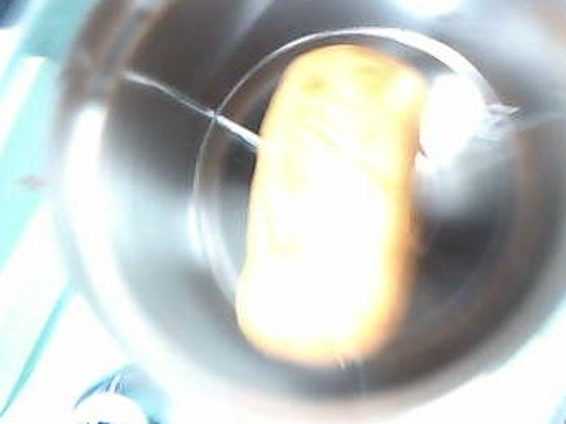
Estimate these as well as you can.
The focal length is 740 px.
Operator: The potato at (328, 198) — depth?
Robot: From the look of it, the potato at (328, 198) is 20.2 cm from the camera.
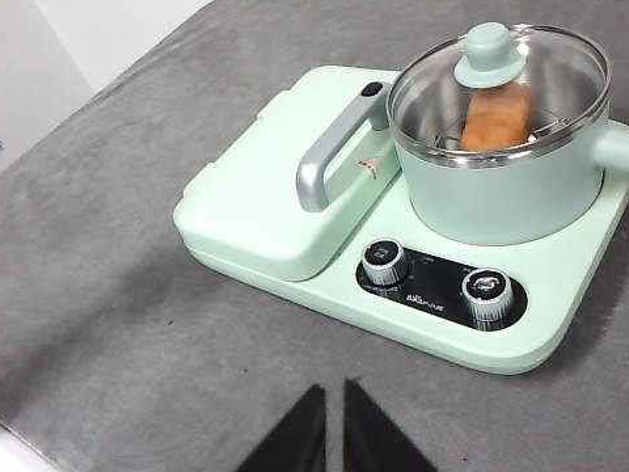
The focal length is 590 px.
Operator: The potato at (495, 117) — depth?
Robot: From the look of it, the potato at (495, 117) is 43.0 cm from the camera.
